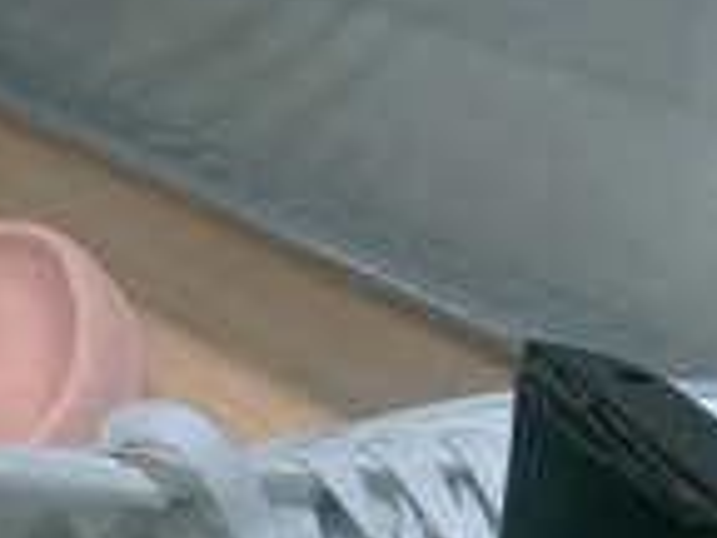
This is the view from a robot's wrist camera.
distance from the surface at x=77, y=430 to the surface at x=261, y=251 (inches)	4.3
Euclidean the surface at x=450, y=136–the surface at x=545, y=455 (inches)	11.2
the surface at x=261, y=251 depth estimate (inches)	13.2
direct distance the surface at x=281, y=405–the surface at x=356, y=386 (inches)	0.8
the surface at x=77, y=430 depth value (inches)	9.4
